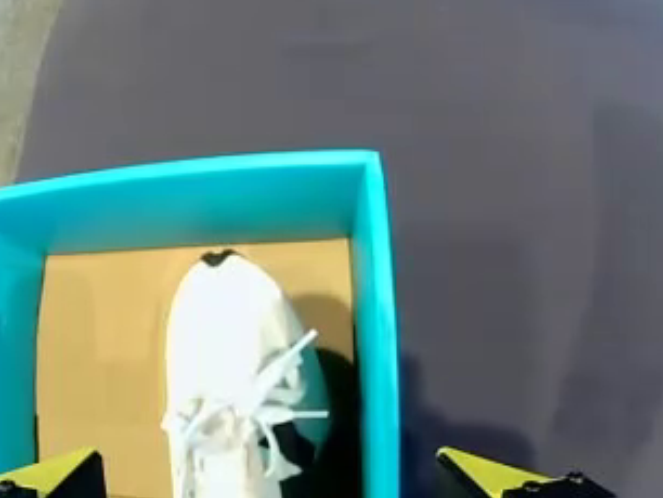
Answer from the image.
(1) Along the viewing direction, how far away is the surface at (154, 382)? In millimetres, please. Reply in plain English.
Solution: In this image, the depth of the surface at (154, 382) is roughly 332 mm.
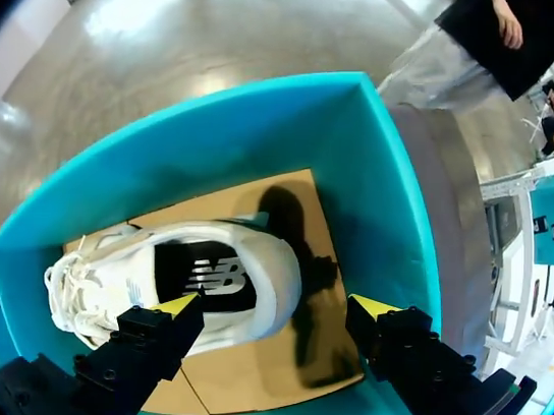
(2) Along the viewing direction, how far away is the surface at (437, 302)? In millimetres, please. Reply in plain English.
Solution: In this image, the depth of the surface at (437, 302) is roughly 78 mm.
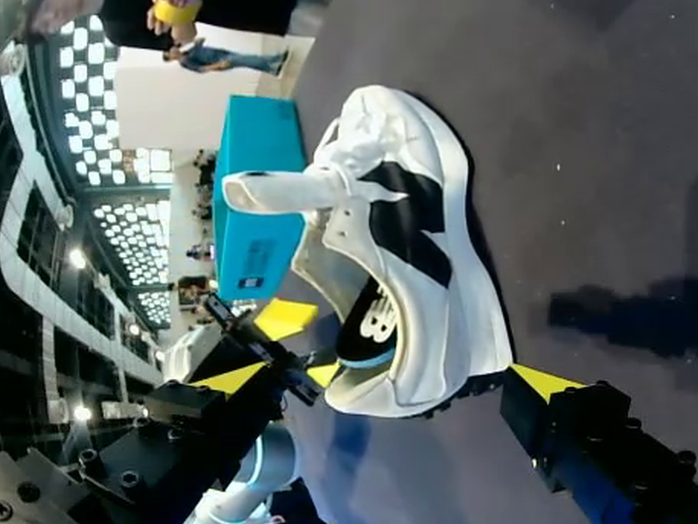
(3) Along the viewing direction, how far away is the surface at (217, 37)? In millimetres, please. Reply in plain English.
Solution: In this image, the depth of the surface at (217, 37) is roughly 4396 mm.
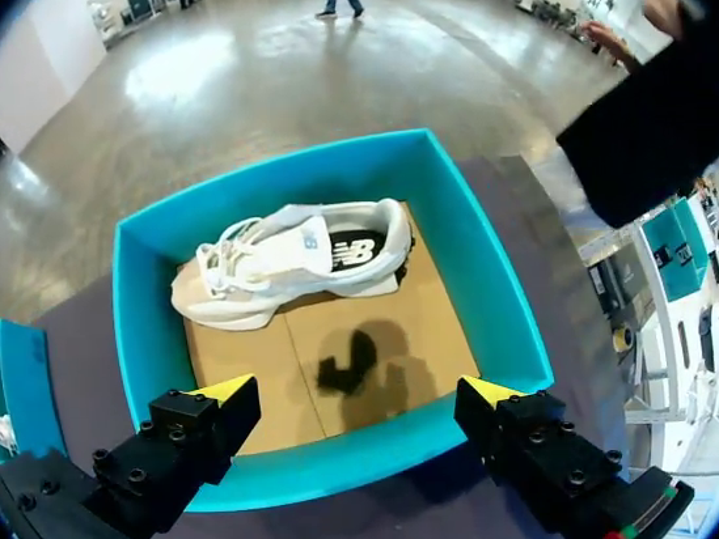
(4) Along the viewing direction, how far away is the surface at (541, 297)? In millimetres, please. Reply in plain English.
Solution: In this image, the depth of the surface at (541, 297) is roughly 371 mm.
